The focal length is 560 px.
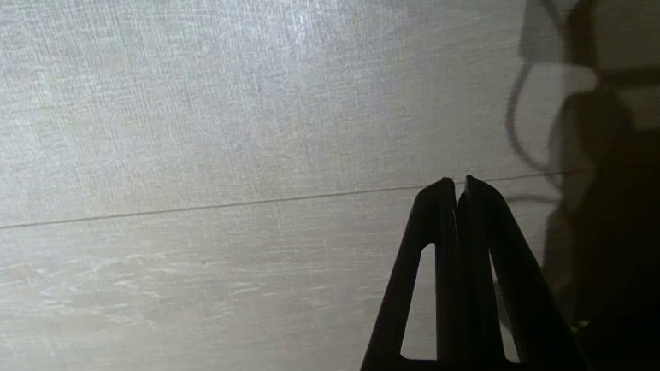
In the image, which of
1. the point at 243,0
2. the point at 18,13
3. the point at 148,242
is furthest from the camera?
the point at 148,242

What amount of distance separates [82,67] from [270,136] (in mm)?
160

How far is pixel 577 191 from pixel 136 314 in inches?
17.23

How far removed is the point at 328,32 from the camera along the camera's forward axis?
447mm

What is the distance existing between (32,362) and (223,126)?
35.5 centimetres

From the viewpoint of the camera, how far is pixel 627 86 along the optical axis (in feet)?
1.38

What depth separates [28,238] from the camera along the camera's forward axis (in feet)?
1.85

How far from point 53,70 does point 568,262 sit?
46.9 centimetres

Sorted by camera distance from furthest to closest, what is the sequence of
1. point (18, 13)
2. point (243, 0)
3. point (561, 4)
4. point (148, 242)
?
point (148, 242) → point (18, 13) → point (243, 0) → point (561, 4)

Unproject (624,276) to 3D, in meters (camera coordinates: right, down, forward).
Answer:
(0.269, 0.082, 0.475)

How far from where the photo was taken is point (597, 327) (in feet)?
1.63

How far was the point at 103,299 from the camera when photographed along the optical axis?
1.894 ft

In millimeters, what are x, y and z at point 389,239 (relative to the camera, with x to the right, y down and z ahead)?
(55, 49, 499)

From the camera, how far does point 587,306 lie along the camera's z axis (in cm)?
49.1

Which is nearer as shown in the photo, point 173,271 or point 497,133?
point 497,133

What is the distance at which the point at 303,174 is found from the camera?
49.2cm

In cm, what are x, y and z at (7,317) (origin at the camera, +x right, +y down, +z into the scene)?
(-32.4, 13.5, 60.7)

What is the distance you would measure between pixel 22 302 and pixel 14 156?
15.7 cm

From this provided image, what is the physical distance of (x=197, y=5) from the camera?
45.7cm

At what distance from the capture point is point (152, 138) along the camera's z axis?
1.653 ft

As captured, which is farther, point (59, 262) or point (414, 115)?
point (59, 262)

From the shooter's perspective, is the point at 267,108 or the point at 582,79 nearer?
the point at 582,79

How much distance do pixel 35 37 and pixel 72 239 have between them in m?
0.18
